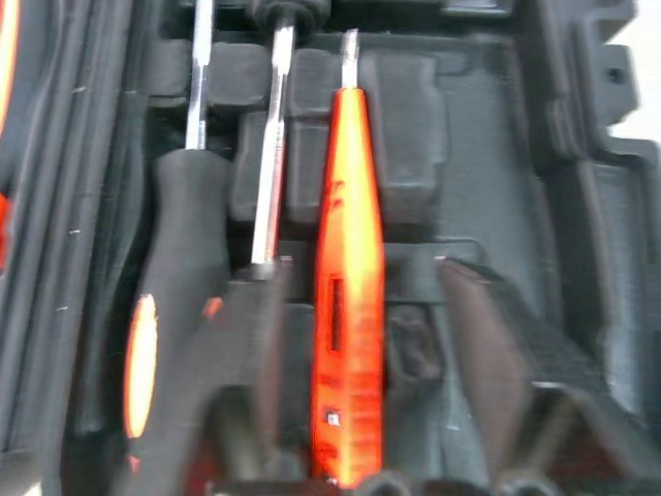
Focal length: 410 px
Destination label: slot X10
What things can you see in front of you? Screwdrivers, an orange pen-like tool, a black case
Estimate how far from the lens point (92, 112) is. 10.4 cm.
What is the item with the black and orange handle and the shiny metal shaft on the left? A screwdriver
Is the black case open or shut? Open
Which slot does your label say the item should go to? Slot X10
